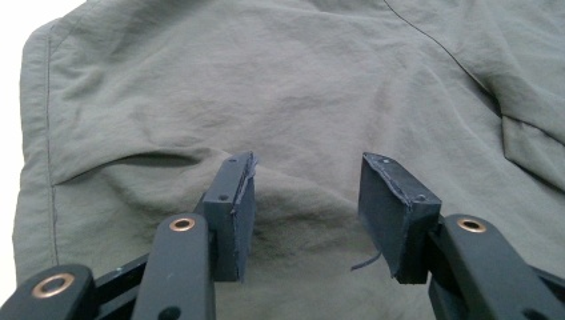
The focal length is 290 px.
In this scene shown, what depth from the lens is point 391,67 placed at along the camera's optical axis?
212 mm

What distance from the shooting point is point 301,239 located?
0.136 m

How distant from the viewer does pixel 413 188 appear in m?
0.078

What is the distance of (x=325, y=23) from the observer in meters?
0.230

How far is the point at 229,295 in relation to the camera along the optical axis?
0.121 metres

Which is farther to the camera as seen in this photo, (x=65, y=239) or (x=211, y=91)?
(x=211, y=91)

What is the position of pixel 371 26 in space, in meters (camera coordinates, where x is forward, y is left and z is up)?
(0.238, -0.073, 0.111)

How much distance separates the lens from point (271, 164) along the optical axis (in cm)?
15.5

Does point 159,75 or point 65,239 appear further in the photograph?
point 159,75

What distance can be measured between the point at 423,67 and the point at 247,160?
0.598ft

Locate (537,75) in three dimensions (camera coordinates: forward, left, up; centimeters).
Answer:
(23.6, -21.0, 7.0)

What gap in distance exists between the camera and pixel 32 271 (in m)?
0.114

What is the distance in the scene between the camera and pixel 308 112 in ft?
0.582

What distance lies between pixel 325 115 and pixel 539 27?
10.38 inches

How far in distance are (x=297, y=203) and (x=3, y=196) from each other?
0.133m

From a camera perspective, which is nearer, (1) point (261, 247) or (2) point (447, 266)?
(2) point (447, 266)

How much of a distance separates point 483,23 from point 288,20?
7.45 inches
